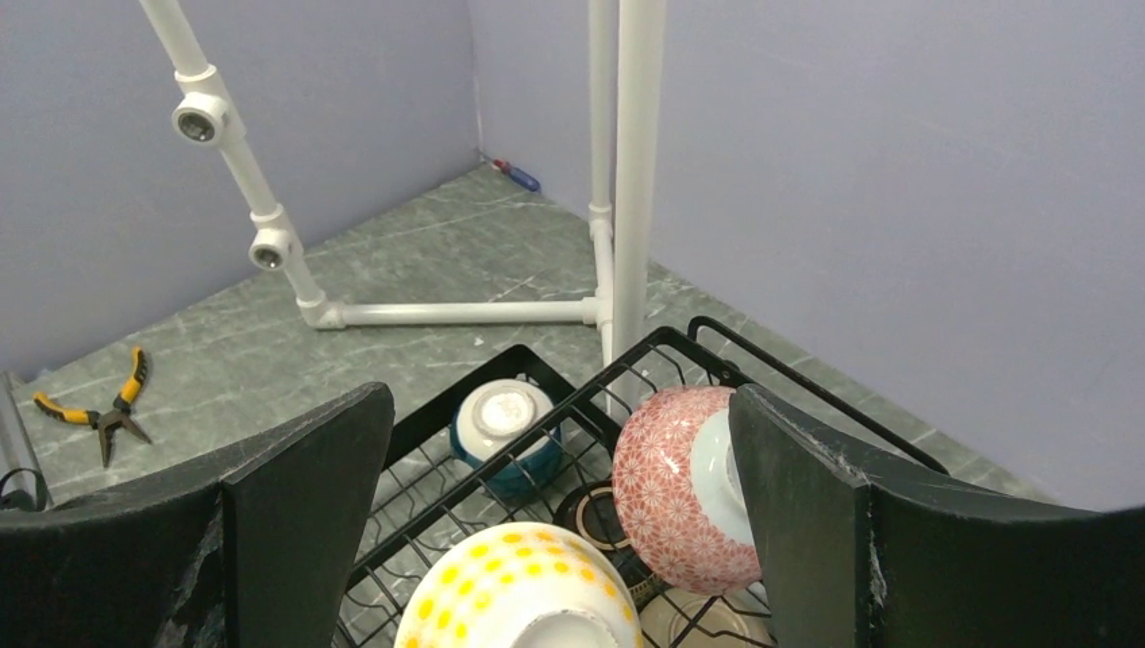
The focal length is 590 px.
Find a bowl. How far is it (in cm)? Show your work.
Location: (681, 509)
Endpoints: (665, 389), (697, 593)
Size in pixels = √((697 − 665)² + (593 − 389)²) = 206 px
True size ≈ 10.7 cm
Distance from the camera = focal length × true size ÷ size in pixels = 590 × 10.7 ÷ 206 = 30.6 cm
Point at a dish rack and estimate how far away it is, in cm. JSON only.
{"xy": [435, 506], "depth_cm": 30.6}
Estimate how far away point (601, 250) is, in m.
0.810
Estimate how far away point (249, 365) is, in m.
0.700
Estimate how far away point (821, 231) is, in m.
0.630
